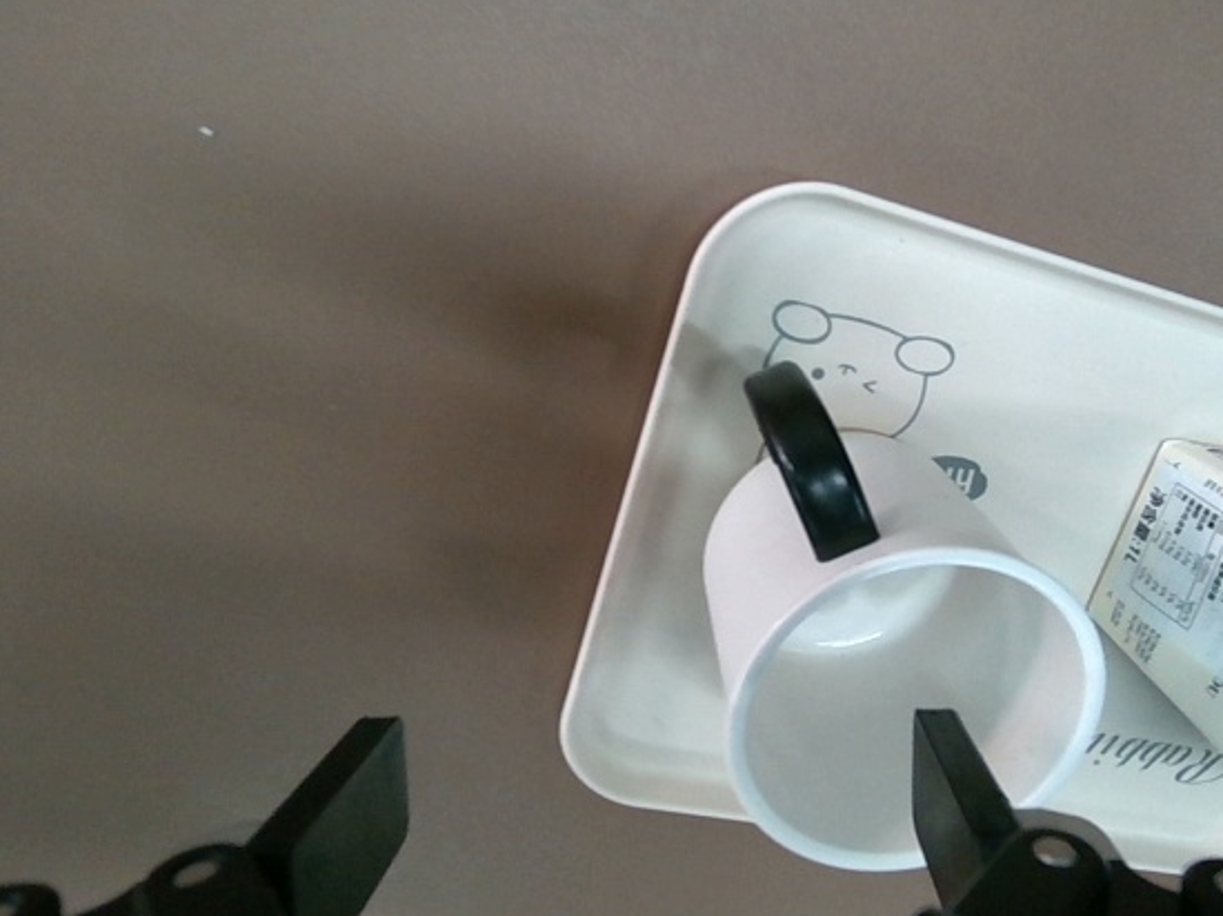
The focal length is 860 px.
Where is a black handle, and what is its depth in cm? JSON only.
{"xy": [797, 430], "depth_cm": 19.8}
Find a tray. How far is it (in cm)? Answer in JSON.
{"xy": [1039, 370], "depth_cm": 27.5}
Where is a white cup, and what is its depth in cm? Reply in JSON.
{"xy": [917, 610], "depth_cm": 29.6}
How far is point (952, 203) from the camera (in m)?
0.254
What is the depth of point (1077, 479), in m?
0.292
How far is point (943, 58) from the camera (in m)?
0.240
